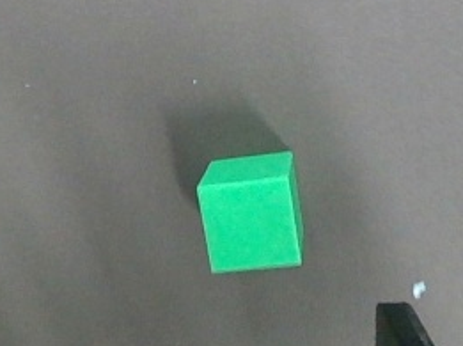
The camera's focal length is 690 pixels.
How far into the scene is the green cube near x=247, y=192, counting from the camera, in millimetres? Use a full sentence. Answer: Relative to the camera, the green cube near x=247, y=192 sits at a depth of 250 millimetres.
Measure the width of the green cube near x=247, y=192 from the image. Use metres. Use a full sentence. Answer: The real width of the green cube near x=247, y=192 is roughly 0.036 metres.
